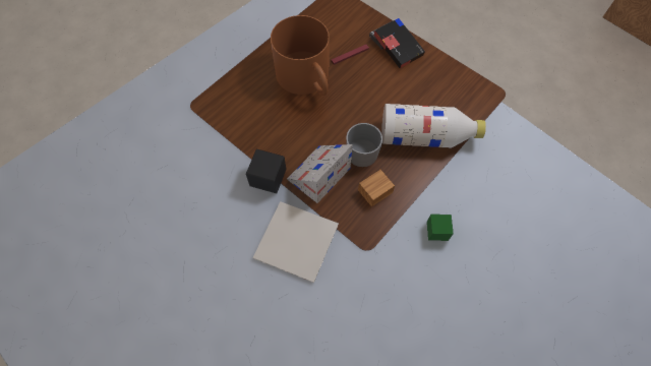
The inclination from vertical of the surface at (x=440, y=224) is 90°.
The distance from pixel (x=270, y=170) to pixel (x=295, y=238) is 11.2 centimetres.
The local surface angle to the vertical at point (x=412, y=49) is 80°.
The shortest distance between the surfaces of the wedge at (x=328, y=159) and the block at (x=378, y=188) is 3.5 centimetres.
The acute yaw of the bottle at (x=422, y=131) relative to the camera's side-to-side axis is 4°.
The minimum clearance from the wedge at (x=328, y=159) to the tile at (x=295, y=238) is 2.1 centimetres.
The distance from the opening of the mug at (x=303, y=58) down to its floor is 8.7 centimetres.
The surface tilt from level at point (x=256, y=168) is 0°.
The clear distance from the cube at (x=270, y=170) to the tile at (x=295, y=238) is 1.6 centimetres.
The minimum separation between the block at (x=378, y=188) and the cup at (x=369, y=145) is 2.3 centimetres.
